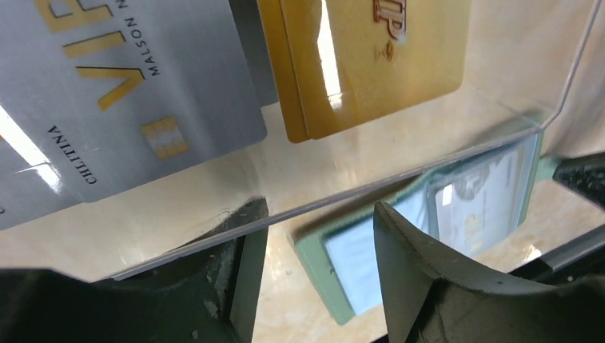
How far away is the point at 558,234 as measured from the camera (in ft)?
0.973

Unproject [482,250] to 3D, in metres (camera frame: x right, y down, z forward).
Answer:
(0.127, 0.056, 0.238)

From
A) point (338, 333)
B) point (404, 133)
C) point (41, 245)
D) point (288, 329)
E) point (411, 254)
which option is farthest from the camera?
point (338, 333)

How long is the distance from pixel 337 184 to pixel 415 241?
76mm

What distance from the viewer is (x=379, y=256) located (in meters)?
0.129

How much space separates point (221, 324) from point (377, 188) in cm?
11.6

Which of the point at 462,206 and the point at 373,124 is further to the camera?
the point at 462,206

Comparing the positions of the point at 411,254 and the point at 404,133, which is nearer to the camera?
the point at 411,254

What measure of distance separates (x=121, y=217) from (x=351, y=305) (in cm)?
15.4

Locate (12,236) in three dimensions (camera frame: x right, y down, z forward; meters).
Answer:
(-0.106, 0.024, 0.130)

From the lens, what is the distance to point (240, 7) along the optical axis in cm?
11.0

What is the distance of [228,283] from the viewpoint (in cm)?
8.9

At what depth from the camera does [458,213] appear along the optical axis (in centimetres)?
20.1

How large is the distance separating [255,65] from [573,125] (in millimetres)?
209

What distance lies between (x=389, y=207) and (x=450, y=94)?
6.9 cm

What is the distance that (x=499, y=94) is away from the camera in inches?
6.74

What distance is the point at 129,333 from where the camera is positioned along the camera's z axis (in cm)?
5.1

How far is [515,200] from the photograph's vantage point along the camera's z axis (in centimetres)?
22.0

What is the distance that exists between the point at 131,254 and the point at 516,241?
0.279m

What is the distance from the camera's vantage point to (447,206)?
0.635 ft

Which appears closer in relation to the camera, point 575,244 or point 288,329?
point 288,329

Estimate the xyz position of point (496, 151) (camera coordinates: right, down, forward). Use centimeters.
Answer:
(11.0, -1.1, 19.0)

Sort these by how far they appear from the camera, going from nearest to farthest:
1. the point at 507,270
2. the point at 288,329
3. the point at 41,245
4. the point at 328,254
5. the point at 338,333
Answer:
the point at 41,245 < the point at 328,254 < the point at 288,329 < the point at 338,333 < the point at 507,270
